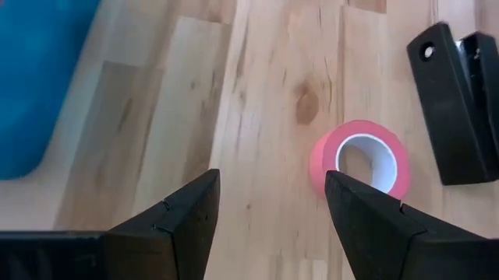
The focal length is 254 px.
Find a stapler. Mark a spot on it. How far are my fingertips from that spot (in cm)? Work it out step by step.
Where the fingertips would meet: pixel (275, 186), depth ≈ 11.0 cm
Stapler: pixel (457, 101), depth ≈ 18.0 cm
Ahead = object depth - fingertip depth = 18.0 - 11.0 = 7.0 cm
Right of the fingertips ≈ 13.9 cm
Down from the fingertips ≈ -4.9 cm
Distance = √(ahead² + right² + down²) = √(7.0² + 13.9² + (-4.9)²) = 16.3 cm
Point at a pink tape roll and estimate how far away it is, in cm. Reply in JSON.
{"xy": [361, 159], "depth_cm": 19.1}
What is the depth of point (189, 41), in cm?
19.5
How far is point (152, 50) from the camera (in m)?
0.190
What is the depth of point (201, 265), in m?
0.082
